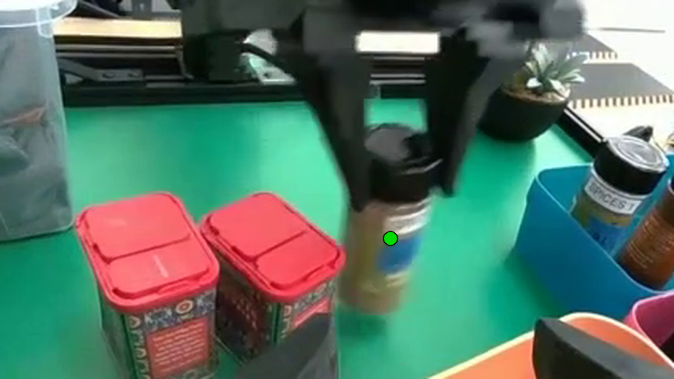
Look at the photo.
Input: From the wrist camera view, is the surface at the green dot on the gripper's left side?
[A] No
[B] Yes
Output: [B] Yes
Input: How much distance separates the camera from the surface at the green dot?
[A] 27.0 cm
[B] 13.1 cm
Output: [A] 27.0 cm
